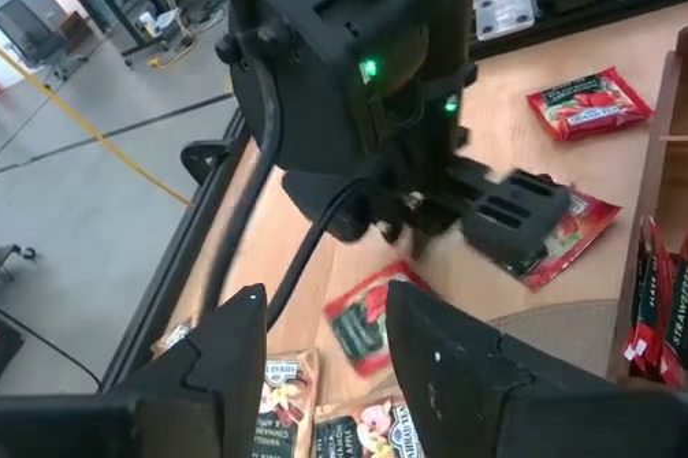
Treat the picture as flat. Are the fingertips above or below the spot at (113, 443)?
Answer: above
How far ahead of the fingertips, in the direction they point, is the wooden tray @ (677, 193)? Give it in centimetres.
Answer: 15.6 centimetres
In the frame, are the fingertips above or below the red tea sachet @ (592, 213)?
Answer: below
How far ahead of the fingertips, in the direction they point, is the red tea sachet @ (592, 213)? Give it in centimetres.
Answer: 16.8 centimetres
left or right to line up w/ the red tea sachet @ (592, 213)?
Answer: right
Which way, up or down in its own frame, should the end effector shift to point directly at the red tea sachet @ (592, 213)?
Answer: down
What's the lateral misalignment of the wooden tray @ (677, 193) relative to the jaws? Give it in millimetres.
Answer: 227 millimetres right
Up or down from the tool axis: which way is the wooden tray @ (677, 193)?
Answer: down
